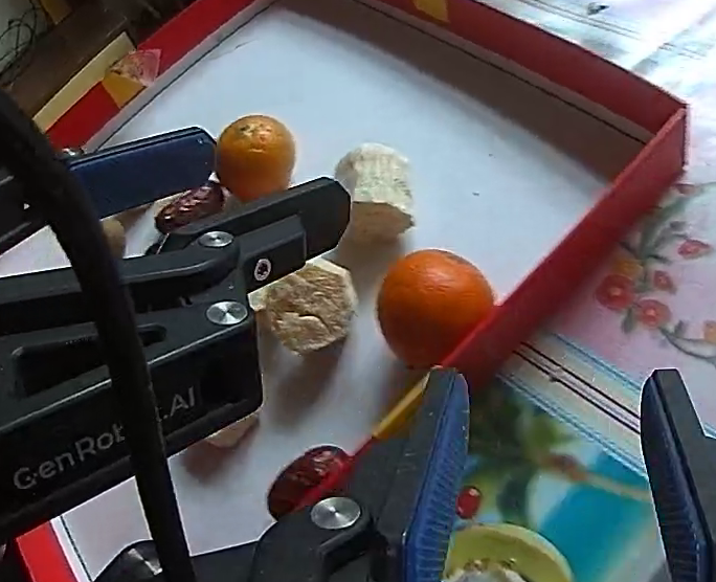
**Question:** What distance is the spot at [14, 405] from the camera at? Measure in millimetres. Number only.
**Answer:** 79

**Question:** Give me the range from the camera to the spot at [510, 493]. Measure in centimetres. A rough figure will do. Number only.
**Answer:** 17

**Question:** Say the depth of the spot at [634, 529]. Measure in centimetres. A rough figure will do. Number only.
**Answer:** 15

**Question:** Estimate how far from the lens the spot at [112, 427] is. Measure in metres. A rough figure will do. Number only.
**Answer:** 0.09

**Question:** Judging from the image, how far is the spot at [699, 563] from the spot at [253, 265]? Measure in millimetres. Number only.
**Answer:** 96

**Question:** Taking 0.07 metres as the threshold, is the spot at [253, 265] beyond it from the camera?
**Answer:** Yes

